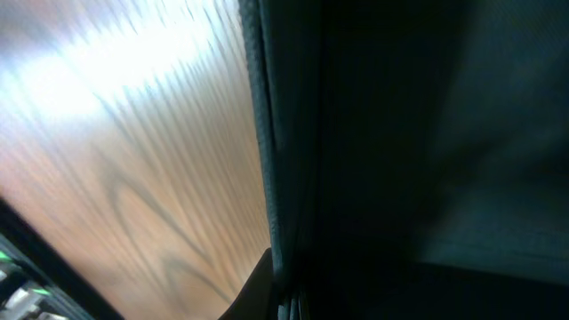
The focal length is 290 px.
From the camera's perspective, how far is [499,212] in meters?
0.14

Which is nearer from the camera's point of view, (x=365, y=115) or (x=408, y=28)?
(x=408, y=28)

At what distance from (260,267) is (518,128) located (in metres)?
0.12

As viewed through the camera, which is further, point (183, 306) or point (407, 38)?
point (183, 306)

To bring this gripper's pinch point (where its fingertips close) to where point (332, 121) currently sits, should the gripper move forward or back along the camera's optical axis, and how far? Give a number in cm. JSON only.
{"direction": "forward", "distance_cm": 3.8}

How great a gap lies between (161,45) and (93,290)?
338 mm

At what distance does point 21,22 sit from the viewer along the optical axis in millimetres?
150

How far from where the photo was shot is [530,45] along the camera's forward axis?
0.324 feet

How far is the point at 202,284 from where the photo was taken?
0.26 metres

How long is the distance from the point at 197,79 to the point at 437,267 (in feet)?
0.54

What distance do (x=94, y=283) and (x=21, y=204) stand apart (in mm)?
119

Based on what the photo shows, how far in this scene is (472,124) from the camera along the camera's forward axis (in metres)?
0.12

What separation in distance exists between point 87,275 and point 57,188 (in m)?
0.14

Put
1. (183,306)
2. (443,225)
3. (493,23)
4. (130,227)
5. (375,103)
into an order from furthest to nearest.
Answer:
(183,306) > (130,227) > (443,225) > (375,103) > (493,23)

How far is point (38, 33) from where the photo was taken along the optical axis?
15.1 cm

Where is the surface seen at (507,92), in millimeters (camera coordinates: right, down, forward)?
(84, -26, 109)

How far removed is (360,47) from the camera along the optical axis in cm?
11.2

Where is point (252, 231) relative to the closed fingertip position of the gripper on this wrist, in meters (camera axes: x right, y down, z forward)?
(-0.022, 0.015, 0.103)

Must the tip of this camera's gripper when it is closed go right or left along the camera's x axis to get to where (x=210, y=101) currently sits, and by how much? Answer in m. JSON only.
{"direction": "left", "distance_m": 0.038}

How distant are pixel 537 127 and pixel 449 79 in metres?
0.04

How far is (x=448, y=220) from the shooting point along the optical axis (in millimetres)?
145

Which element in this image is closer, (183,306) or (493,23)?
(493,23)

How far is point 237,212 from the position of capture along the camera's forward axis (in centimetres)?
19.1

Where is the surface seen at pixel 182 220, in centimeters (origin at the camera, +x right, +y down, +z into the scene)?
(-7.7, 4.4, 21.3)

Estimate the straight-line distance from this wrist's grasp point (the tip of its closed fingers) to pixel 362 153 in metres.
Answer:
0.07

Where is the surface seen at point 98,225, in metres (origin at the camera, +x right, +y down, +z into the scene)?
(-0.164, 0.056, 0.249)

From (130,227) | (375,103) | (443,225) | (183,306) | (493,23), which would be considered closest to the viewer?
(493,23)
